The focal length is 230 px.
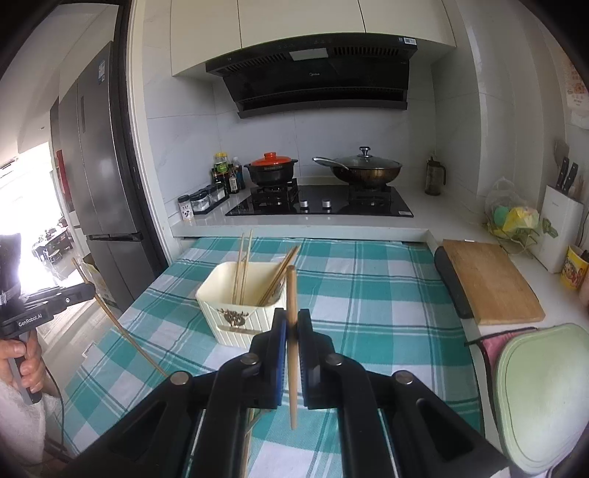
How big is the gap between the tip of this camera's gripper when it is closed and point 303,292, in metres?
0.425

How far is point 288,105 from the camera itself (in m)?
0.966

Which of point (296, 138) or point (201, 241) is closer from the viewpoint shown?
point (201, 241)

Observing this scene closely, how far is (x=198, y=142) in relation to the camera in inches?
41.02

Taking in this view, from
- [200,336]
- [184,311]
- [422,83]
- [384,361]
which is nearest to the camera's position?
[384,361]

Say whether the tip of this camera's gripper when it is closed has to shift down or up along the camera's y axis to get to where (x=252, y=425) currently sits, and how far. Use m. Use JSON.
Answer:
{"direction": "down", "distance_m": 0.230}

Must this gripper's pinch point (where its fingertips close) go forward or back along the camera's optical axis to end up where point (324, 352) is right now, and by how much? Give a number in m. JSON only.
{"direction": "back", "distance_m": 0.050}

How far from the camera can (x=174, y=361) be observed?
0.391 metres

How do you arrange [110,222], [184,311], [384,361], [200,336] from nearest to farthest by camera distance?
[384,361]
[200,336]
[184,311]
[110,222]

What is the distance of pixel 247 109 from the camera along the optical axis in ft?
3.350

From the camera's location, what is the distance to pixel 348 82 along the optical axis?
799 mm

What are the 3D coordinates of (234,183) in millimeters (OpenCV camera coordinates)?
(-319, -407, 1229)

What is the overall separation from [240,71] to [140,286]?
4.318ft

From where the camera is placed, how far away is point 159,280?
65.5cm

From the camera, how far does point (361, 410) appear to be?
0.159 ft

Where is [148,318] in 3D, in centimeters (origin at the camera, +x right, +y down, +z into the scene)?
(-38.0, 17.1, 50.2)

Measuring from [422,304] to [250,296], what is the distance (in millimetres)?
393

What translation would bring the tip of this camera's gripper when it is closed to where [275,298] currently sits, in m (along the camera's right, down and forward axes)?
(-0.030, 0.049, 0.297)

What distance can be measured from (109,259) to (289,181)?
1.256m

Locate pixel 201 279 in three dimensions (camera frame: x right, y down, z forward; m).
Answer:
(-0.267, 0.078, 0.641)

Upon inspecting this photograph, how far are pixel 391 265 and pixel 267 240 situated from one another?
0.426m

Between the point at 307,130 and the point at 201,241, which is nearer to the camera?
the point at 201,241

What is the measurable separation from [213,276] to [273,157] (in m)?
0.715

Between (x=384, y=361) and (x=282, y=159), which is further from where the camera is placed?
(x=282, y=159)

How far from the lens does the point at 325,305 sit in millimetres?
501

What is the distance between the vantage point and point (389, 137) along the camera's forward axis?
39.46 inches

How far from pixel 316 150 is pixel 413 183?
1.888 feet
